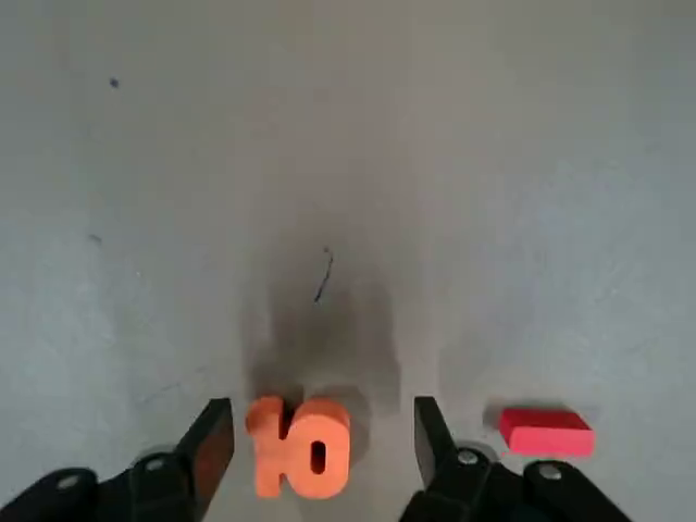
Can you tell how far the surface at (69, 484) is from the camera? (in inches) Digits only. 3.8
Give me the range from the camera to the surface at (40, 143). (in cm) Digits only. 14.8
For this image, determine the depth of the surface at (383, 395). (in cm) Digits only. 16.7
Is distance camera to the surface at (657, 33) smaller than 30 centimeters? yep
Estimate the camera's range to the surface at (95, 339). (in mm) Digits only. 164
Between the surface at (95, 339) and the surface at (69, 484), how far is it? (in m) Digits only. 0.080
